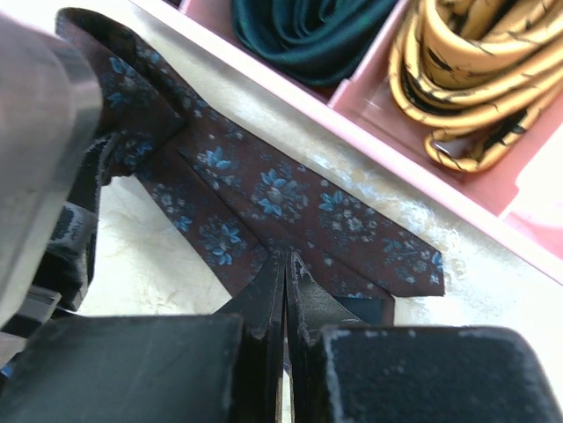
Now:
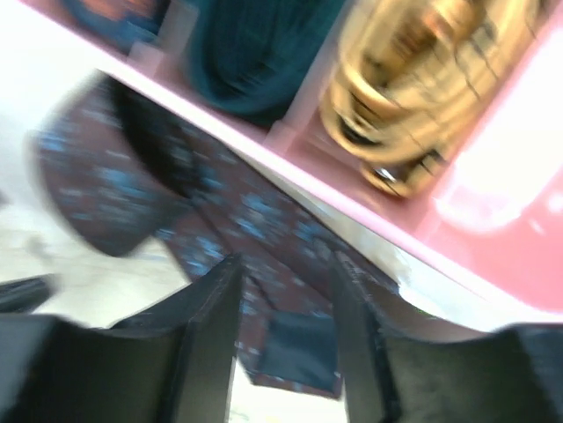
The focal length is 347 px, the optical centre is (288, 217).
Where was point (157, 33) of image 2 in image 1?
out of view
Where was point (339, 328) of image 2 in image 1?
on the gripper
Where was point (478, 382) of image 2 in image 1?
on the gripper
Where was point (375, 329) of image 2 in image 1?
on the gripper
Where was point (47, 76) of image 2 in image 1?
hidden
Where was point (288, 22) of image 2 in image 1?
out of view
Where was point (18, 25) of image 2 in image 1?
out of view
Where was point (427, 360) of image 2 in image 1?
on the gripper
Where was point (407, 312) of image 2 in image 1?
on the gripper
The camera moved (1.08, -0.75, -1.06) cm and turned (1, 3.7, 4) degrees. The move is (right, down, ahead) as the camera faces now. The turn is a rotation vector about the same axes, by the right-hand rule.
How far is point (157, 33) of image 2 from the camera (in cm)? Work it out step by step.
Same point in image 1: out of view, so can't triangulate
Depth ≈ 12.8 cm
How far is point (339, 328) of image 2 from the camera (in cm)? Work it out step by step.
Same point in image 1: it moves with the camera, so can't triangulate
Depth ≈ 12.5 cm
